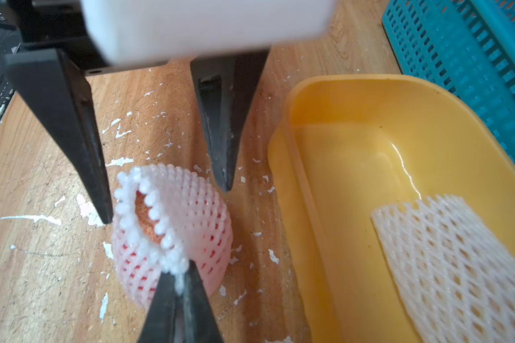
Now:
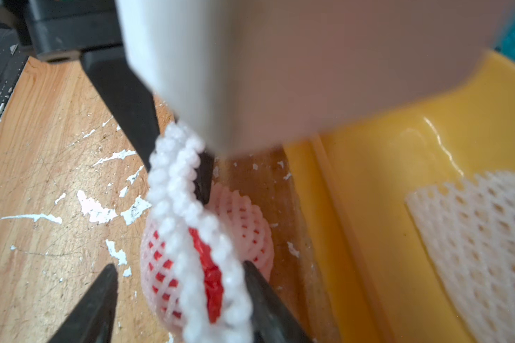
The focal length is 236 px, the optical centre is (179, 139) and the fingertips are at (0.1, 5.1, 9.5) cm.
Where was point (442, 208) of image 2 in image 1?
[400, 225]
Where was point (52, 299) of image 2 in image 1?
[50, 296]
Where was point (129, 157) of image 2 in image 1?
[127, 165]
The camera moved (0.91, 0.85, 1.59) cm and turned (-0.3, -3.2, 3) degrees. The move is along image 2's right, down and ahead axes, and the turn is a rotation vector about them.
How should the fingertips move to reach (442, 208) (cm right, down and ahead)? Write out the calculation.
Match in image 1: (400, 225)
Lens distortion: small
Without the rotation = (400, 225) rotated by (0.3, 3.2, -3) degrees = (430, 216)
Disparity in x = 430 − 442 = -12 px
Pixels from centre = 430 − 179 = 251 px
Depth = (focal length × move right − pixels from centre × move ahead) ÷ disparity = (236 × 0.91 − 251 × 1.59) ÷ (-12) = (214.76 − 399.09) ÷ (-12) = -184.33 ÷ (-12) = 15.4 cm
Right of the camera ≈ 17.2 cm
Down from the camera ≈ 4.2 cm
Offset = (right, down, depth) − fingertips = (17.2, 4.2, 15.4) − (0.1, 5.1, 9.5) = (17.1, -0.9, 5.9) cm
Would closing now pinch that exact spot? no
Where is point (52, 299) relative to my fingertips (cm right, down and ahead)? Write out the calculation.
Match in image 1: (50, 296)
Lens distortion: small
Without the rotation = (50, 296) rotated by (0.3, 3.2, -3) degrees = (75, 296)
Disparity in x = 75 − 52 = 23 px
Pixels from centre = 75 − 179 = -104 px
Depth = (focal length × move right − pixels from centre × move ahead) ÷ disparity = (236 × 0.91 − (-104) × 1.59) ÷ 23 = (214.76 − (-165.36)) ÷ 23 = 380.12 ÷ 23 = 16.5 cm
Right of the camera ≈ -8.9 cm
Down from the camera ≈ 10.4 cm
Offset = (right, down, depth) − fingertips = (-8.9, 10.4, 16.5) − (0.1, 5.1, 9.5) = (-9.0, 5.3, 7.0) cm
Would closing now pinch that exact spot? no
